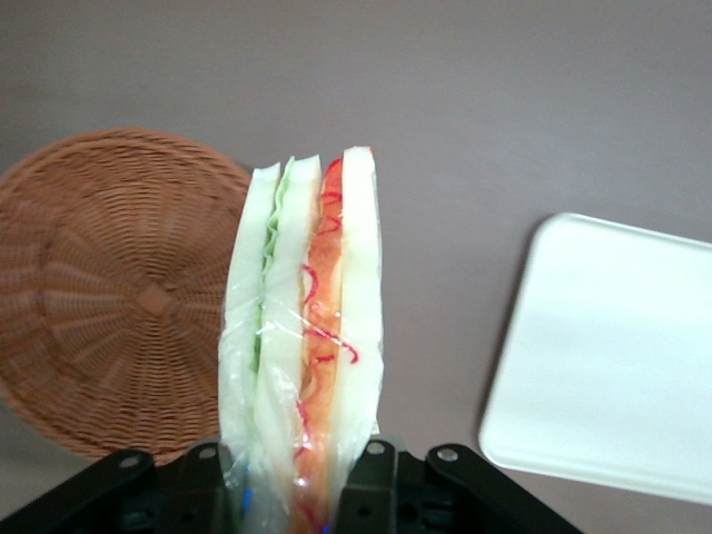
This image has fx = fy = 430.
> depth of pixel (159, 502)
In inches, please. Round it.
Around 3in
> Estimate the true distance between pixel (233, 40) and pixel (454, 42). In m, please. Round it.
Around 0.19m
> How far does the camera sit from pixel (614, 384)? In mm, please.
Around 438mm
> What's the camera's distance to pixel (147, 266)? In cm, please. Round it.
Around 39cm
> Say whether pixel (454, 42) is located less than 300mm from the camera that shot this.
Nope
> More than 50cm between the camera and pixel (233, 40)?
Nope
